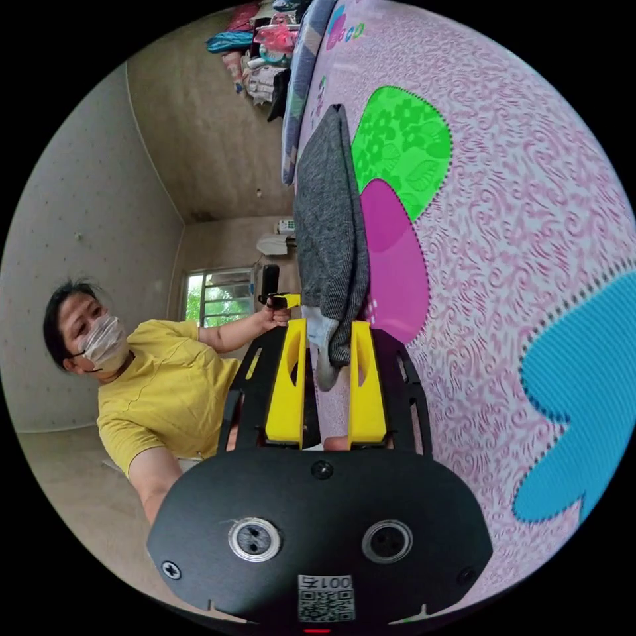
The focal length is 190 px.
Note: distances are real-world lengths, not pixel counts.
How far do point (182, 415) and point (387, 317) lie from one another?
44.3 centimetres

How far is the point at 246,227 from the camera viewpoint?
305.8 centimetres

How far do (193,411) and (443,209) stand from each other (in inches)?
19.49

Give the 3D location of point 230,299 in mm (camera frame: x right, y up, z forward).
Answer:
(-1629, 456, 3118)

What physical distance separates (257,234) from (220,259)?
0.81 metres

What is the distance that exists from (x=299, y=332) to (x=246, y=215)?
12.647 feet

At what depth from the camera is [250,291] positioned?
3.10 metres

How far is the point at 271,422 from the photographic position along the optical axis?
0.06 m

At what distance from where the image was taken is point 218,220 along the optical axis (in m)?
2.97

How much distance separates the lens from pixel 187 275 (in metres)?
2.88

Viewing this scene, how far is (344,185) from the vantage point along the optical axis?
135mm

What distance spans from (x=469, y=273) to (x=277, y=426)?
95 millimetres

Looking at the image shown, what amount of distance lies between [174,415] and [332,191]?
1.575 feet

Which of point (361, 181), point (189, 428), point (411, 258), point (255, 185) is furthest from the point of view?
point (255, 185)

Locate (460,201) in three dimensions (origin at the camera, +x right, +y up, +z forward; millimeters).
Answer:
(57, 51, 54)

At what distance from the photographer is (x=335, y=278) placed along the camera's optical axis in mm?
138

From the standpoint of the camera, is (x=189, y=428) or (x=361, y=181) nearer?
(x=361, y=181)

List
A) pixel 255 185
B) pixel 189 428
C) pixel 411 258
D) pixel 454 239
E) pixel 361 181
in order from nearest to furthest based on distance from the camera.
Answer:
pixel 454 239 < pixel 411 258 < pixel 361 181 < pixel 189 428 < pixel 255 185

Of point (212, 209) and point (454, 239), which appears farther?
point (212, 209)

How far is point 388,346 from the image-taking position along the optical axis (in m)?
0.10

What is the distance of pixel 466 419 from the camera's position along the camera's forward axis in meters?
0.06

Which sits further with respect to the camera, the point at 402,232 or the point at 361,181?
the point at 361,181

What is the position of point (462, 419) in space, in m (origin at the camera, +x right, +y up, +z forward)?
(0.063, -0.042, 0.063)
